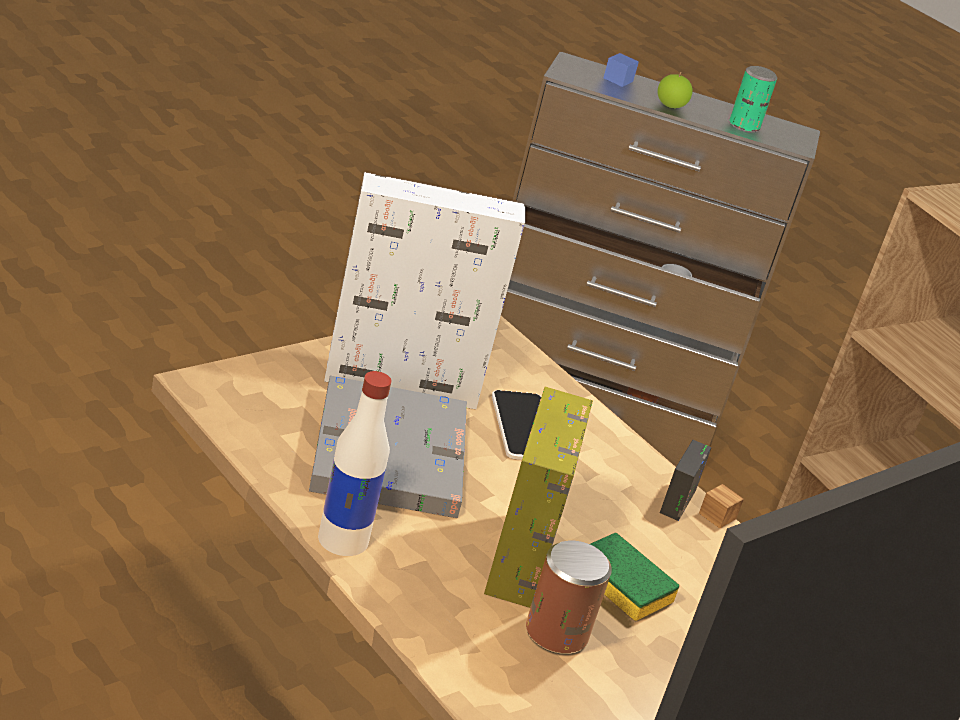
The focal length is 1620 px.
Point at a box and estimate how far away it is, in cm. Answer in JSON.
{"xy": [685, 480], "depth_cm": 203.6}
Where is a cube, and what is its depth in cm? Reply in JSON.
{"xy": [721, 506], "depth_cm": 206.0}
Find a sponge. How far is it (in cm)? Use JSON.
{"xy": [635, 579], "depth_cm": 190.7}
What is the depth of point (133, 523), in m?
3.026
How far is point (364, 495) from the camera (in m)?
1.827
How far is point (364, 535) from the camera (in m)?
1.868
